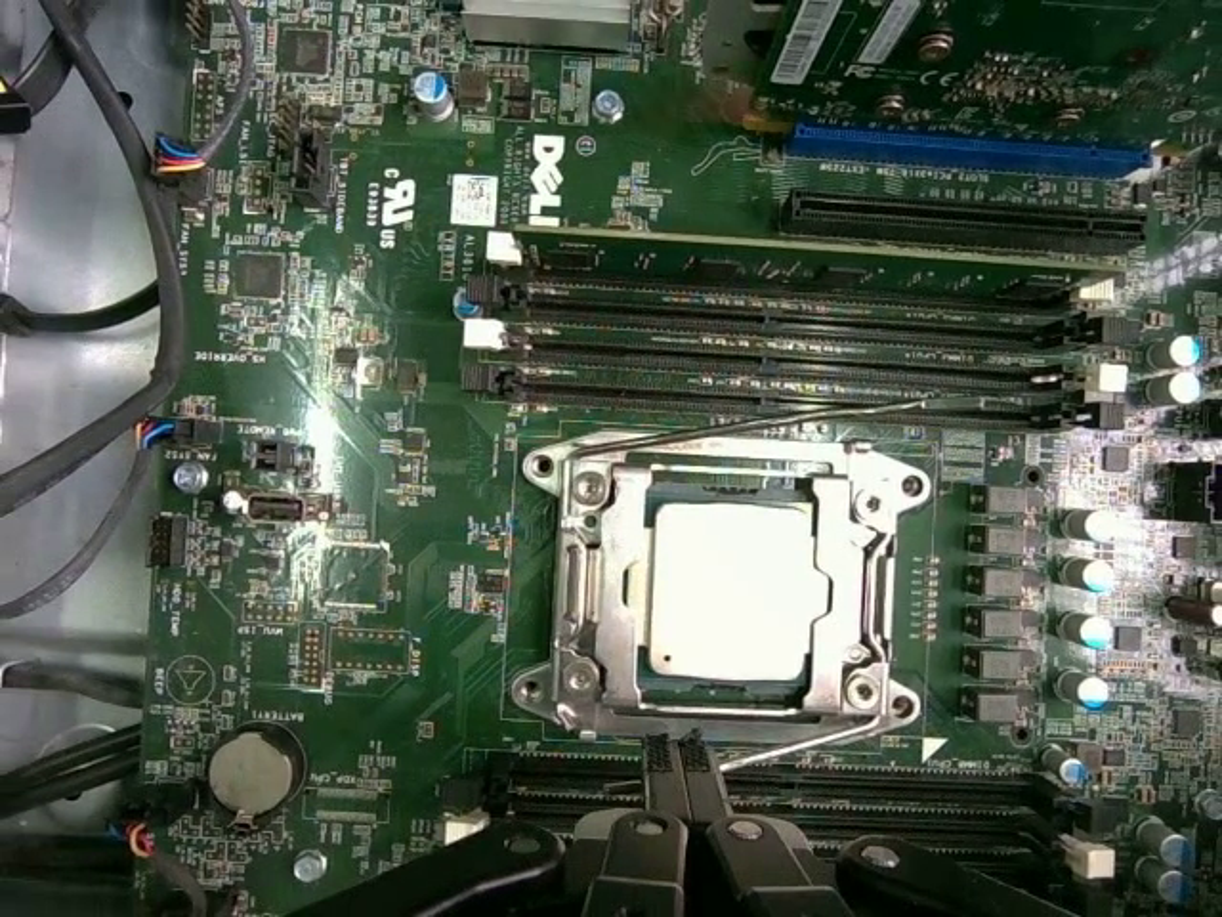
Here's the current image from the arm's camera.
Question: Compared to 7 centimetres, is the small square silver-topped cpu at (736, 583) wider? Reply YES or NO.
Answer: NO.

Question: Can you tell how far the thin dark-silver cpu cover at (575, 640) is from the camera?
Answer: 18.6 centimetres.

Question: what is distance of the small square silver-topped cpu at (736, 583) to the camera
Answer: Somewhere near 18.4 centimetres.

